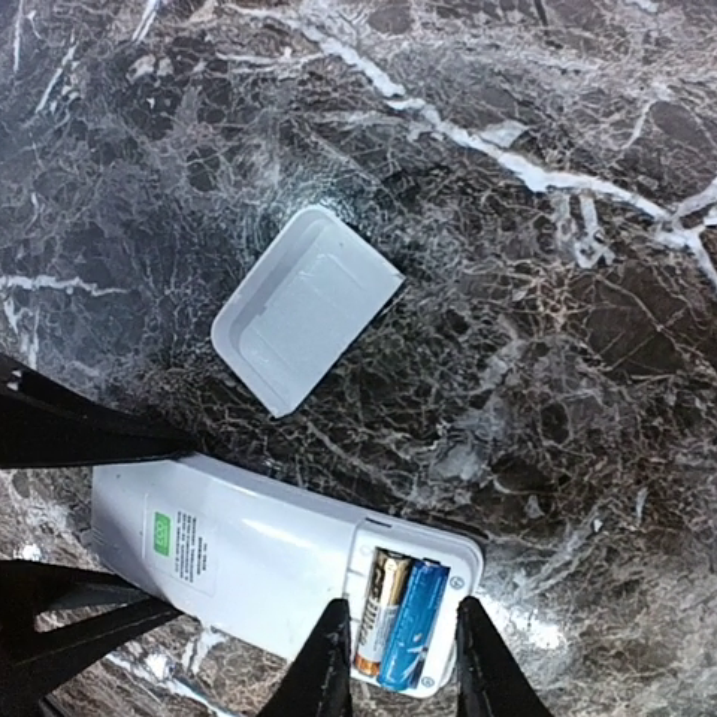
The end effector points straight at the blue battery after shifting 0 cm right and 4 cm down.
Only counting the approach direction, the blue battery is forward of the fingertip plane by 2 cm.
